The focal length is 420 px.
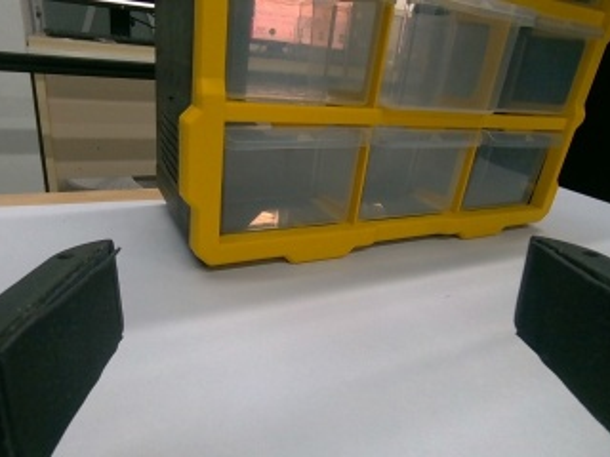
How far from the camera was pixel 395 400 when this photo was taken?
8.15 inches

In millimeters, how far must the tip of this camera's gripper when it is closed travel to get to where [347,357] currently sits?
137

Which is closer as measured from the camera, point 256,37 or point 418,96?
point 256,37

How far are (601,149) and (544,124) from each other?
90.4 cm

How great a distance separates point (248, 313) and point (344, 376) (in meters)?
0.072

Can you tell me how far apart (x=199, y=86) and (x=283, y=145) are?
2.66 inches

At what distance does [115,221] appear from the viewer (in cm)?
35.5

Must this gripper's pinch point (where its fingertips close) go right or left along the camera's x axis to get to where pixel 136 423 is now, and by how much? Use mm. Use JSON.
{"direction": "left", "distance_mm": 74}

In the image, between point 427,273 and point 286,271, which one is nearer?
point 286,271

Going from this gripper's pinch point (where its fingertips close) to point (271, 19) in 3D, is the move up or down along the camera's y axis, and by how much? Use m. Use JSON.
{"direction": "up", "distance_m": 0.135}

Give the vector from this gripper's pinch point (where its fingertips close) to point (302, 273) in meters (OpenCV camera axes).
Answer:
(-0.004, 0.026, 0.200)

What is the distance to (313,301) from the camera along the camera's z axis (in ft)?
0.917

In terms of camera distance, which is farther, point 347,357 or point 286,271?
point 286,271

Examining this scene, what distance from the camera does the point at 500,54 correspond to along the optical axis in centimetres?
34.5

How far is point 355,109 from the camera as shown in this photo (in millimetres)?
297

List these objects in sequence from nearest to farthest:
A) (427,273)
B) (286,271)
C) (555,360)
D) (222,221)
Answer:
(555,360) < (222,221) < (286,271) < (427,273)

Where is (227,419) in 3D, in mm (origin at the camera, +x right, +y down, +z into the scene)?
(-35, 85, 182)

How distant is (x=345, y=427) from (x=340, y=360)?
0.044 m

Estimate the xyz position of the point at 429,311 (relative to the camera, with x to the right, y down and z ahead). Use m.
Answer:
(0.084, 0.056, 0.287)

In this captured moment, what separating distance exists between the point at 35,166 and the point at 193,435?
1332 mm

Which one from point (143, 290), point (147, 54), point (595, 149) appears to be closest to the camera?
point (143, 290)

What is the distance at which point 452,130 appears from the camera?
0.355 m

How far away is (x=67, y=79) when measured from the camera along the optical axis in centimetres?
118.0

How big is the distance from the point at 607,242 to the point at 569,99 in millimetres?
157

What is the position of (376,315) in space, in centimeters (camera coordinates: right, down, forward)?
(4.6, 5.7, 27.5)

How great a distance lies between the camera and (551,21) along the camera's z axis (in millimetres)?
357

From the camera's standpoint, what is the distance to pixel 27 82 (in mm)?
1122
